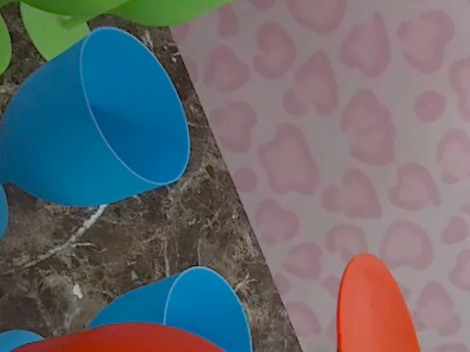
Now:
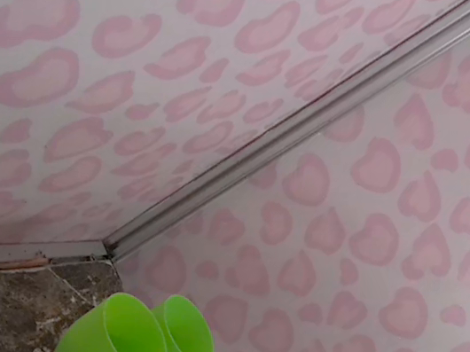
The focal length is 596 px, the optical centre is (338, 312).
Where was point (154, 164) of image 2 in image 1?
out of view
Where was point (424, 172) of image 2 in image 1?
out of view
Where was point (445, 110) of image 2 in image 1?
out of view
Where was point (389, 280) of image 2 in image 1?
out of view
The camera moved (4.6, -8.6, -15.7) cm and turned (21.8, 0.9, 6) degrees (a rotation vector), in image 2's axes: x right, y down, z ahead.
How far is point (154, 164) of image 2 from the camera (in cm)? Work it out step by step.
In image 1: out of view, so can't triangulate
Depth ~ 75.1 cm
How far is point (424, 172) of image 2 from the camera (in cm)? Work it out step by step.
In image 1: out of view, so can't triangulate
Depth ~ 83.7 cm
